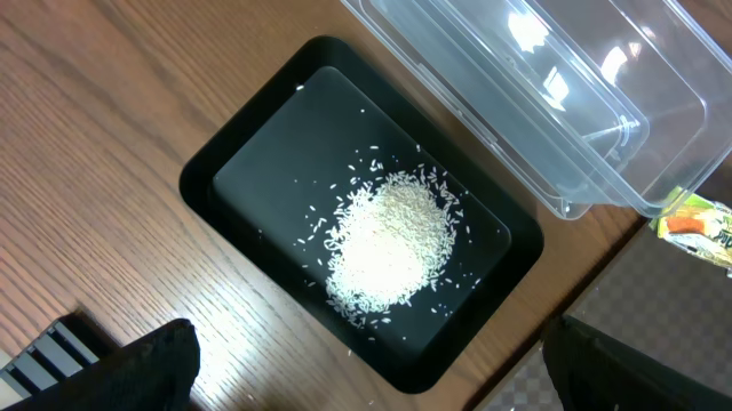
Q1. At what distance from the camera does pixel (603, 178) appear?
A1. Around 26.9 centimeters

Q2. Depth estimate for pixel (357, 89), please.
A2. Around 35.2 centimeters

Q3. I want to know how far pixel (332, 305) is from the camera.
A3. Around 34.0 centimeters

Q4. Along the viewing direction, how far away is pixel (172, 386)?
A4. Around 8.4 centimeters

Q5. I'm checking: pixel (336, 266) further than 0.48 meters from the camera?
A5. No

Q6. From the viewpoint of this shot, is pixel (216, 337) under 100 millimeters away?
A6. No

